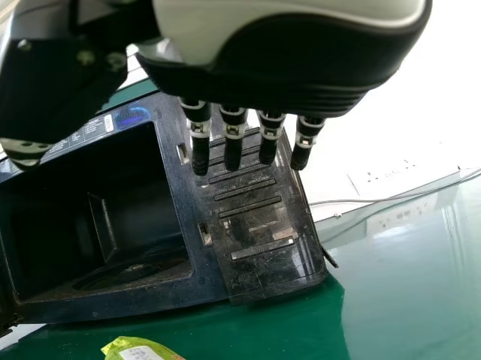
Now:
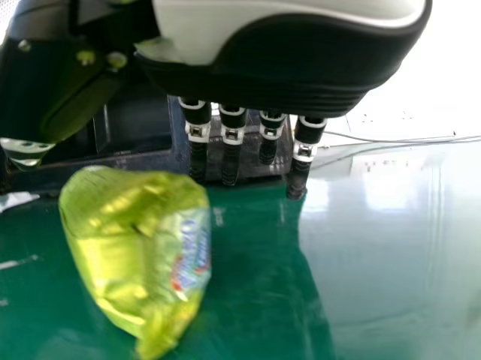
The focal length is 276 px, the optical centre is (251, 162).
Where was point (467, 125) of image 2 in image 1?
[468, 156]
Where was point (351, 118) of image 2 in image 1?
[356, 181]
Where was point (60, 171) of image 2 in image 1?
[72, 302]
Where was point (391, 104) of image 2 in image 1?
[392, 157]
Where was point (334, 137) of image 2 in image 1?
[344, 204]
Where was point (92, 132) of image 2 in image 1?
[97, 243]
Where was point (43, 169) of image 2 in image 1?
[56, 300]
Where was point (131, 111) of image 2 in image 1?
[133, 216]
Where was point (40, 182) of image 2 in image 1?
[55, 314]
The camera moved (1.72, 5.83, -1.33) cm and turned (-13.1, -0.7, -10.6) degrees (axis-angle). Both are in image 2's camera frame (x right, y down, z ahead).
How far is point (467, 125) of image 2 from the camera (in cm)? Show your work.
In image 1: (468, 156)
Lens distortion: too large to triangulate
Estimated depth: about 60.4 cm
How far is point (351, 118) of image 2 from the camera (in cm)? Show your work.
In image 1: (356, 181)
Lens distortion: too large to triangulate
Estimated depth: about 67.0 cm
